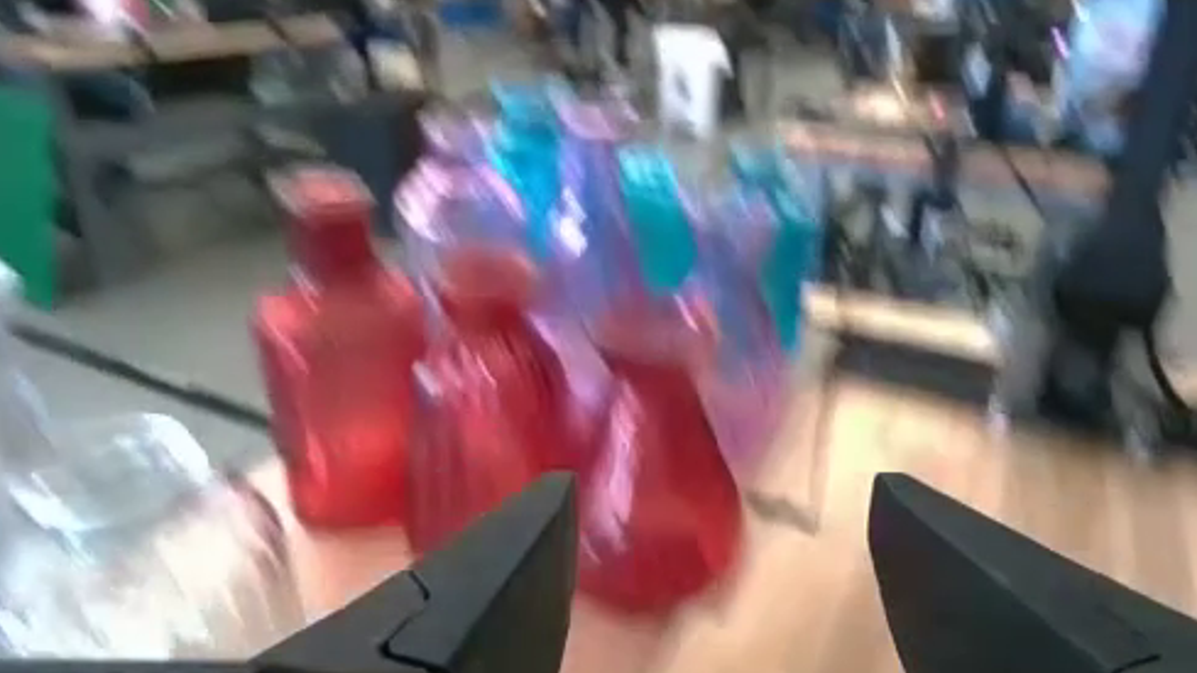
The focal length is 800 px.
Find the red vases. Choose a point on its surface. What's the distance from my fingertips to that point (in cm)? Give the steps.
Where the fingertips would meet: at (737, 510), depth ~ 11.0 cm
Red vases: at (490, 441), depth ~ 26.5 cm
Forward = object depth - fingertip depth = 26.5 - 11.0 = 15.5 cm
Right of the fingertips ~ -6.8 cm
Down from the fingertips ~ 0.4 cm
Straight-line distance = sqrt(forward**2 + right**2 + down**2) = sqrt(15.5**2 + (-6.8)**2 + 0.4**2) = 16.9 cm
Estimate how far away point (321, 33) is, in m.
3.518
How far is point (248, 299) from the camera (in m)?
2.886
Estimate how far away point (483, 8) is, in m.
4.951
